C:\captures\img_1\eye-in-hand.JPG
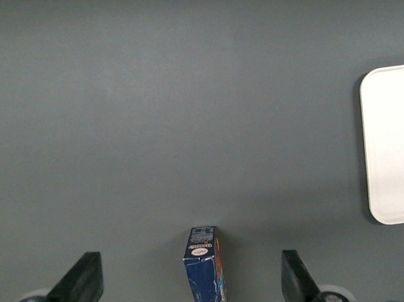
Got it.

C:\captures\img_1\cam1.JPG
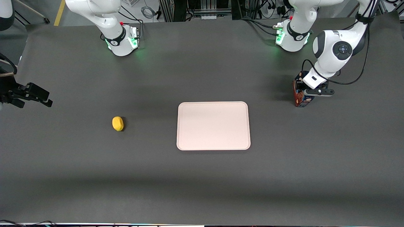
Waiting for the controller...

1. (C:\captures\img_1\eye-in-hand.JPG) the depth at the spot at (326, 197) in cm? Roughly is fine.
Approximately 47 cm.
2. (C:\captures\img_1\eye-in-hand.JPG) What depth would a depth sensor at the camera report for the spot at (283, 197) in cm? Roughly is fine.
47 cm or so.
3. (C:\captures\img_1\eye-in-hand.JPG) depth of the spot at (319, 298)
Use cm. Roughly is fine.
The spot at (319, 298) sits about 10 cm away.
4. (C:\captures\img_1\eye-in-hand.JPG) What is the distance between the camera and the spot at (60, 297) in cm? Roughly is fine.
Close to 12 cm.
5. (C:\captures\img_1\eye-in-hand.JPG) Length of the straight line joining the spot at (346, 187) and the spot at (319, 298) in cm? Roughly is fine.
Around 41 cm, point to point.
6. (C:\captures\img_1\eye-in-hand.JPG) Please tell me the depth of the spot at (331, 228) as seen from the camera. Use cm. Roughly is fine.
48 cm or so.
